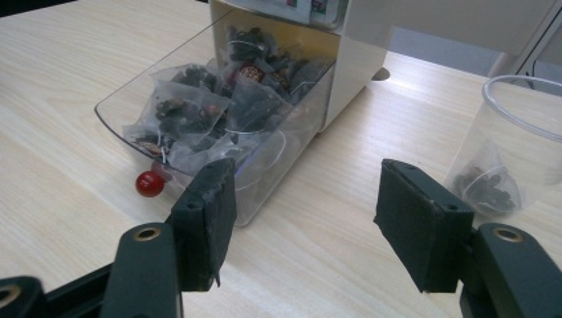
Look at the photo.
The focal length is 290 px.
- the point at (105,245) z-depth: 18.8 centimeters
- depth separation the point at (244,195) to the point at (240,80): 5.1 centimeters
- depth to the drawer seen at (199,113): 21.0 centimeters
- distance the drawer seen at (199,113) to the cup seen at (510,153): 19.8 centimeters
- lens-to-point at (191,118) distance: 20.5 centimeters
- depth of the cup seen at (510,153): 16.2 centimeters
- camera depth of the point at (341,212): 21.6 centimeters
